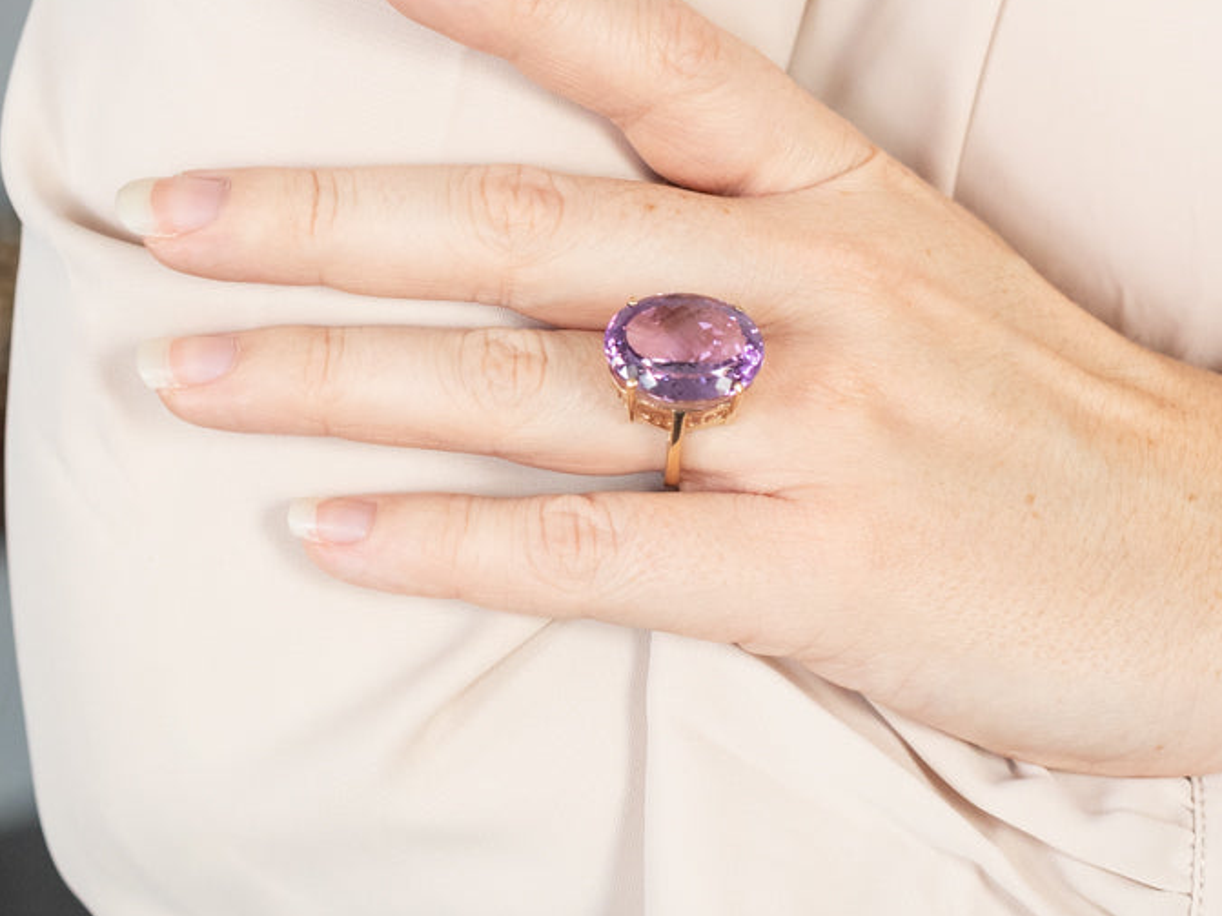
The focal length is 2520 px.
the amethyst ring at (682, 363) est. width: 2 cm
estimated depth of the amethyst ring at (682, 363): 34 cm
